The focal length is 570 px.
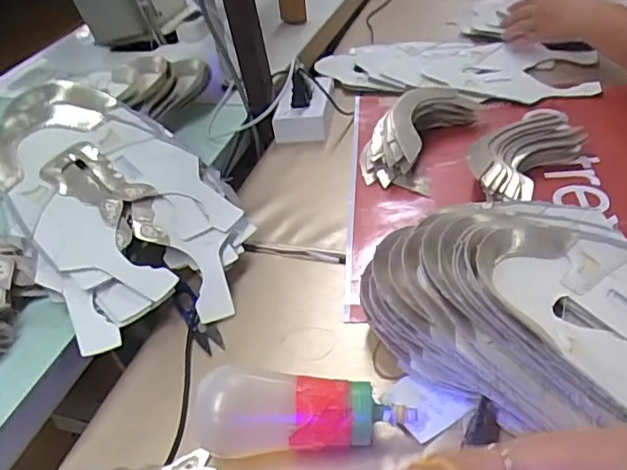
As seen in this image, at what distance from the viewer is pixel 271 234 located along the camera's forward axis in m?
0.628

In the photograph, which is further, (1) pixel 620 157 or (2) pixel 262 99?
(2) pixel 262 99

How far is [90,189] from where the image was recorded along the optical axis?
0.592 m

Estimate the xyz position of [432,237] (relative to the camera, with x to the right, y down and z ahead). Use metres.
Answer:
(0.098, 0.002, 0.467)

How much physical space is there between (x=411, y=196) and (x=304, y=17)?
505mm

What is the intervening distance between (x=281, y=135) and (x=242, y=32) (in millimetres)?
138

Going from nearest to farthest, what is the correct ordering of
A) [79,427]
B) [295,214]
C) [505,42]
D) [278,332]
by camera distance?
[278,332], [295,214], [505,42], [79,427]

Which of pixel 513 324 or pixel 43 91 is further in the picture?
pixel 43 91

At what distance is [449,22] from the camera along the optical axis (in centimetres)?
97.7

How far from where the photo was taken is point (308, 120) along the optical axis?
2.439 ft

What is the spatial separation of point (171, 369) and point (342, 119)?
42.4 centimetres

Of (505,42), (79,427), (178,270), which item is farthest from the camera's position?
(79,427)

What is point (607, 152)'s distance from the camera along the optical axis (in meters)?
0.641

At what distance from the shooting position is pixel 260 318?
54.1 cm

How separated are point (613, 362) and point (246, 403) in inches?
10.49

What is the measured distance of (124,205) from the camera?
0.584 metres

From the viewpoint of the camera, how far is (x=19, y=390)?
48.9 centimetres

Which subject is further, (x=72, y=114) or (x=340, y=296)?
(x=72, y=114)

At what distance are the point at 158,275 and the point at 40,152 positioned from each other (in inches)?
7.57

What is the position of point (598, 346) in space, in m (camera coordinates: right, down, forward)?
(0.210, 0.082, 0.414)

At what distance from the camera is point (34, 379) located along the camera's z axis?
1.631 ft

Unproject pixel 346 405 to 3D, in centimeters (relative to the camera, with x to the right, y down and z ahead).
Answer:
(2.4, 12.1, 40.6)

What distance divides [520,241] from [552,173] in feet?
0.698
